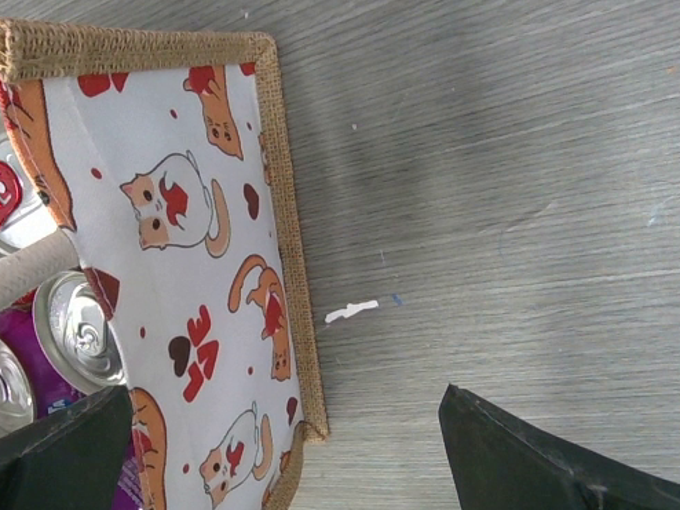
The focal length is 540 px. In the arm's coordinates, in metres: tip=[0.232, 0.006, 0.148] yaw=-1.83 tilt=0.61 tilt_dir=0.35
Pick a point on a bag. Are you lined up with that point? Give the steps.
Bag: pixel (141, 128)
Spot straight below the gripper: (392, 268)
Offset right in the image ≈ -0.057 m
Offset up in the image ≈ 0.069 m
Image right, in the arm's axes = (cos(yaw), sin(yaw)) = (cos(-1.83), sin(-1.83)) = (-0.256, -0.967)
Image up, in the arm's axes = (-sin(yaw), cos(yaw)) = (0.967, -0.256)
Move = offset right · image right + offset up · image up = -0.057 · (-0.256, -0.967) + 0.069 · (0.967, -0.256) = (0.081, 0.037) m
Target = tip + move = (0.232, 0.006) + (0.081, 0.037) = (0.313, 0.043) m
Length of the move = √(0.081² + 0.037²) = 0.089 m
Lined up (within 0.02 m)? 0.089 ≥ 0.02, so no
